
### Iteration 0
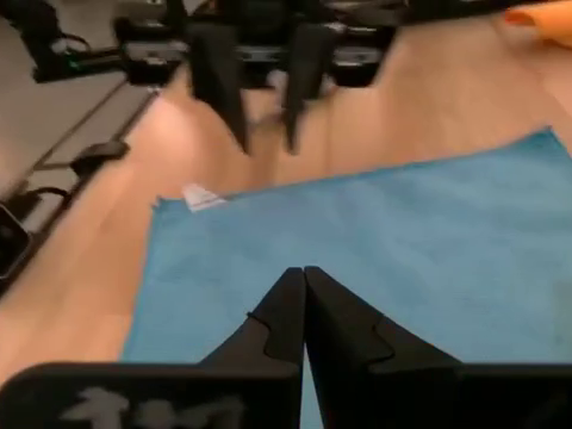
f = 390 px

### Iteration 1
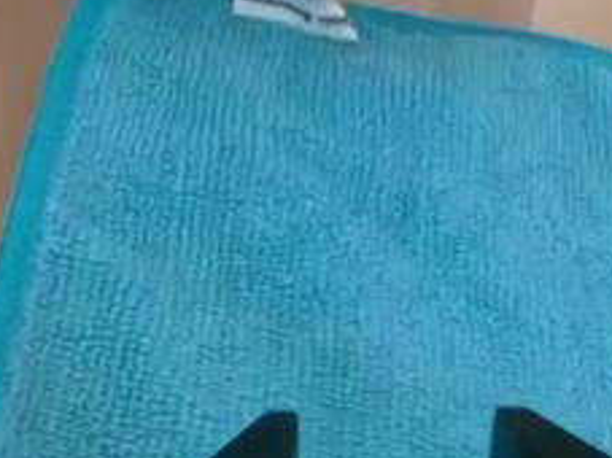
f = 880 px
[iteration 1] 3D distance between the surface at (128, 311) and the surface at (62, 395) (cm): 1.9
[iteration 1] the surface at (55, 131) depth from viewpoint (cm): 17.1
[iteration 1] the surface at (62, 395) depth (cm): 14.1
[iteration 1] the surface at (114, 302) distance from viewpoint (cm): 15.2
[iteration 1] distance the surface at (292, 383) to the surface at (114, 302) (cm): 3.4
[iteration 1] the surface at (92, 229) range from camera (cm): 16.0
